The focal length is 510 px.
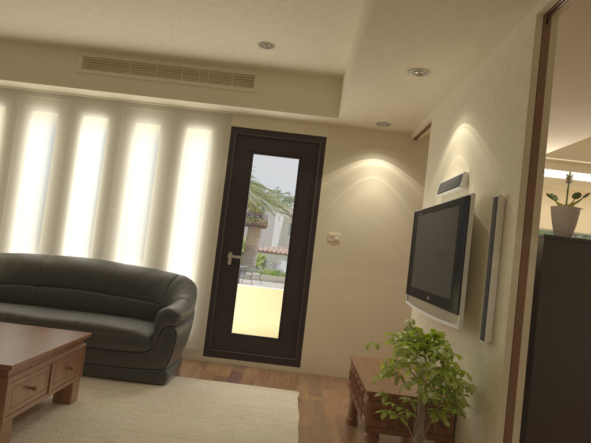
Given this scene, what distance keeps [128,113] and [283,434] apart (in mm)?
3629

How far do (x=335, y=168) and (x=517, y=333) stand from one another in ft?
10.5

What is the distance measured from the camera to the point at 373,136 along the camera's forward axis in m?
5.39

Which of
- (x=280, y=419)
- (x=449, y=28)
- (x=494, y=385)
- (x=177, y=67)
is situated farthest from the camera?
(x=177, y=67)

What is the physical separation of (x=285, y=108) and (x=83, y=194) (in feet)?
7.54

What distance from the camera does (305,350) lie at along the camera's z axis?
528cm

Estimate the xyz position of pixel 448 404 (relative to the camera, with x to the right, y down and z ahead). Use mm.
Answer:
(775, 924, 2588)

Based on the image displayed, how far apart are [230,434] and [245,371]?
171 centimetres

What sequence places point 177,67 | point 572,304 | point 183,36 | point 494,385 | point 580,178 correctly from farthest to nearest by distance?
point 580,178, point 177,67, point 183,36, point 572,304, point 494,385

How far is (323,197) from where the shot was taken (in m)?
5.36

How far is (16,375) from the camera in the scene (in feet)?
9.13

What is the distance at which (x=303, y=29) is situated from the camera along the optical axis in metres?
4.07

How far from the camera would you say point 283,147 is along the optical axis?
213 inches

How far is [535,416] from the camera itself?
266cm

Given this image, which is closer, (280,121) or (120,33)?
(120,33)

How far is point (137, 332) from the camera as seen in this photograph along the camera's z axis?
4275 millimetres

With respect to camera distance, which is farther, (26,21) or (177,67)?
(177,67)

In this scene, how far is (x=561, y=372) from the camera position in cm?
267

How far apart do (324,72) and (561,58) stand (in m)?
2.36

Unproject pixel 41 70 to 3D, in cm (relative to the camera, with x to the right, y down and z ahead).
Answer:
(-255, -152, 514)

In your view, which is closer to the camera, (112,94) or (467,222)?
(467,222)

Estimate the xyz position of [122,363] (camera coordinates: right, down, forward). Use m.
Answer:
(-1.44, 1.18, 4.25)

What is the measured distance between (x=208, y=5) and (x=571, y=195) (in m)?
5.55
